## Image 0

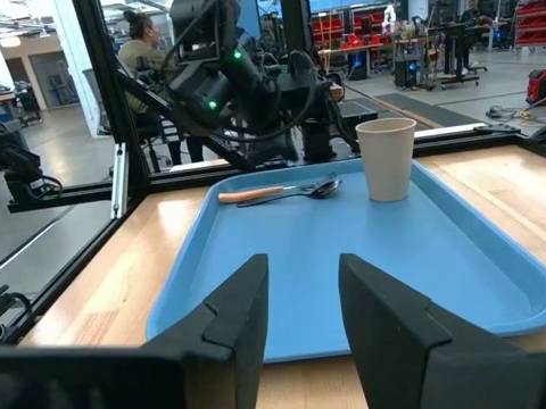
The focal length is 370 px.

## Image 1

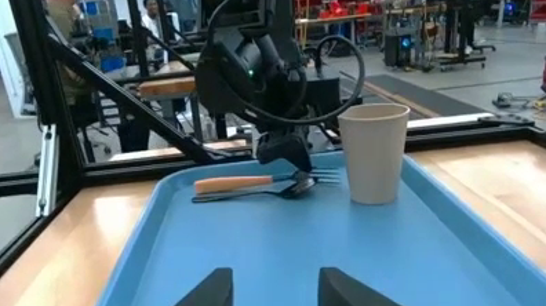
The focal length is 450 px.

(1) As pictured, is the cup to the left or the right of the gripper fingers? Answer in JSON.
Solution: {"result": "right"}
